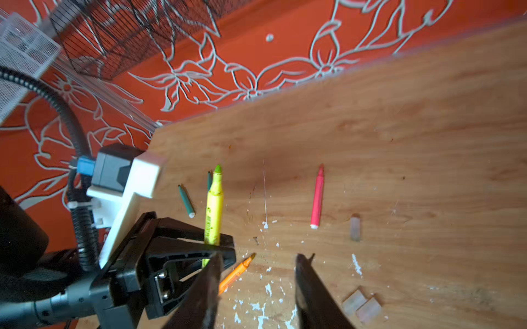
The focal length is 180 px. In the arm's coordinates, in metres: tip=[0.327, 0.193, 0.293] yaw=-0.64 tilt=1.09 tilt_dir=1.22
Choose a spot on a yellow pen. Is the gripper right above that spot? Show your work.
Yellow pen: at (215, 195)
Going straight down, the gripper lands at: (337, 272)
Gap right in the image ~ -0.060 m
Gap up in the image ~ 0.057 m
Image right, in the arm's axes = (cos(yaw), sin(yaw)) = (cos(-0.64), sin(-0.64)) = (0.802, -0.597)
Image up, in the arm's axes = (-sin(yaw), cos(yaw)) = (0.597, 0.802)
Move = gap right * image right + gap up * image up = -0.060 * (0.802, -0.597) + 0.057 * (0.597, 0.802) = (-0.014, 0.082) m
New position = tip + move = (0.327, 0.193) + (-0.014, 0.082) = (0.313, 0.275) m
Distance to move = sqrt((-0.014)**2 + 0.082**2) = 0.083 m
Lined up (within 0.02 m)? 0.083 >= 0.02, so no
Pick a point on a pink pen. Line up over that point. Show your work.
Pink pen: at (317, 200)
Going straight down, the gripper lands at: (337, 272)
Gap right in the image ~ -0.009 m
Gap up in the image ~ 0.114 m
Image right, in the arm's axes = (cos(yaw), sin(yaw)) = (cos(-0.64), sin(-0.64)) = (0.802, -0.597)
Image up, in the arm's axes = (-sin(yaw), cos(yaw)) = (0.597, 0.802)
Move = gap right * image right + gap up * image up = -0.009 * (0.802, -0.597) + 0.114 * (0.597, 0.802) = (0.061, 0.097) m
New position = tip + move = (0.327, 0.193) + (0.061, 0.097) = (0.388, 0.290) m
Distance to move = sqrt(0.061**2 + 0.097**2) = 0.115 m
Lined up before the move (within 0.02 m)? 0.115 >= 0.02, so no
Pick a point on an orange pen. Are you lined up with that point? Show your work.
Orange pen: at (240, 269)
Going straight down, the gripper lands at: (337, 272)
Gap right in the image ~ -0.178 m
Gap up in the image ~ 0.010 m
Image right, in the arm's axes = (cos(yaw), sin(yaw)) = (cos(-0.64), sin(-0.64)) = (0.802, -0.597)
Image up, in the arm's axes = (-sin(yaw), cos(yaw)) = (0.597, 0.802)
Move = gap right * image right + gap up * image up = -0.178 * (0.802, -0.597) + 0.010 * (0.597, 0.802) = (-0.137, 0.114) m
New position = tip + move = (0.327, 0.193) + (-0.137, 0.114) = (0.190, 0.307) m
Distance to move = sqrt((-0.137)**2 + 0.114**2) = 0.178 m
Lined up (within 0.02 m)? 0.178 >= 0.02, so no
